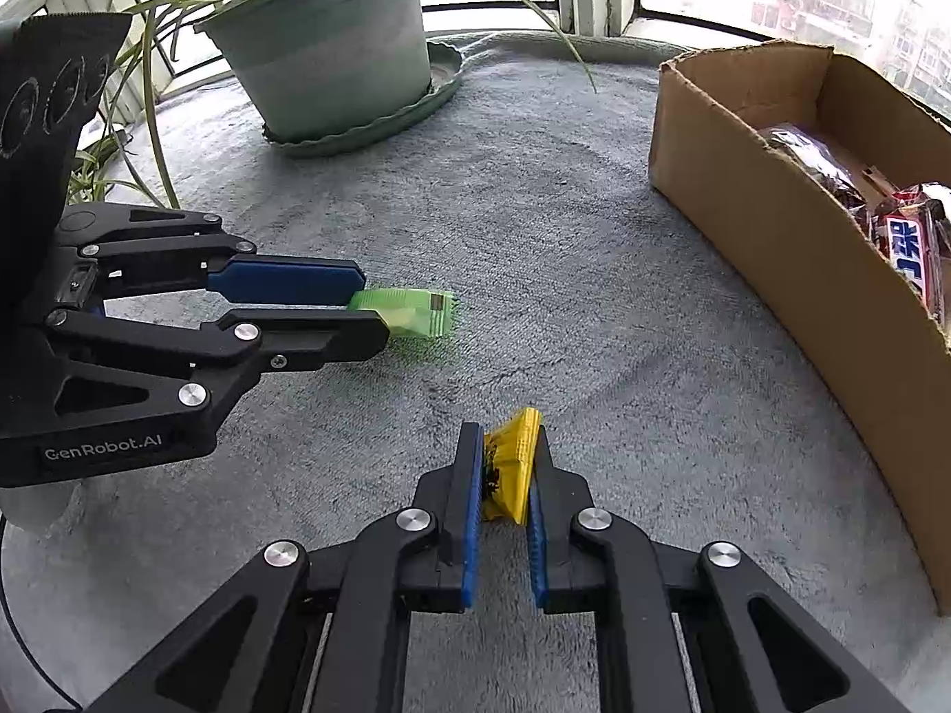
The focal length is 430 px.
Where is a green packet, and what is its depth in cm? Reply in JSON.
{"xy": [411, 312], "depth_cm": 15.1}
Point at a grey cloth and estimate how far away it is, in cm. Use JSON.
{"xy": [603, 315], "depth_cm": 15.1}
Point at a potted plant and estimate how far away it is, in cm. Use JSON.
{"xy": [323, 42], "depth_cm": 17.3}
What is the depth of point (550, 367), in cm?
14.3
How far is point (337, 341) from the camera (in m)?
0.127
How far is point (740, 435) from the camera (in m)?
0.120
